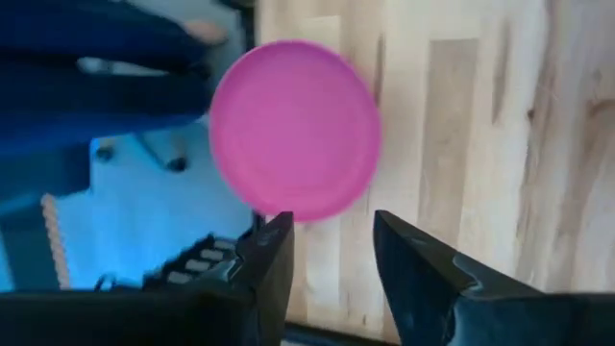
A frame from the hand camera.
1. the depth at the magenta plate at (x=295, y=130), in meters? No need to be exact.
approximately 0.36 m
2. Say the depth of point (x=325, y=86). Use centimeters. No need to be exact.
approximately 33 cm
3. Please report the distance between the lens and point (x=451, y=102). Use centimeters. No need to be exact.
approximately 31 cm
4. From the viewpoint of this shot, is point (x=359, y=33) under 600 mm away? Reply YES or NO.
YES
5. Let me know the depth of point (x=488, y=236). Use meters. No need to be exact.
approximately 0.33 m
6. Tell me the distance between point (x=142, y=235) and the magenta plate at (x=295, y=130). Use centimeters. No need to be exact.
approximately 121 cm
